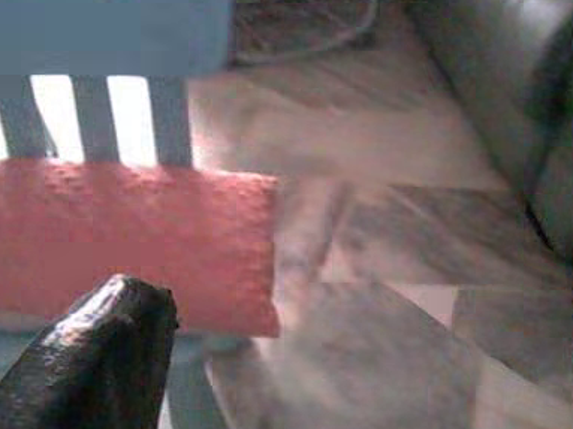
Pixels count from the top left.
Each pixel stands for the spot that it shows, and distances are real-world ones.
- What is the distance between the spot at (338, 224) and the spot at (353, 257), measured point to point?
- 3.7 inches
- Are the camera and the spot at (353, 257) less than 60 inches apart? Return a boolean.
- True
- nearer the camera? the spot at (65, 202) or the spot at (27, 389)
- The spot at (27, 389)
- Along the viewing direction, how far away is the spot at (133, 362)?
- 3.3 inches
- Which of these is closer to the viewer: the spot at (302, 304) or the spot at (338, 224)?
- The spot at (302, 304)
- Tell me the distance from the camera to the spot at (71, 396).
- 2.6 inches
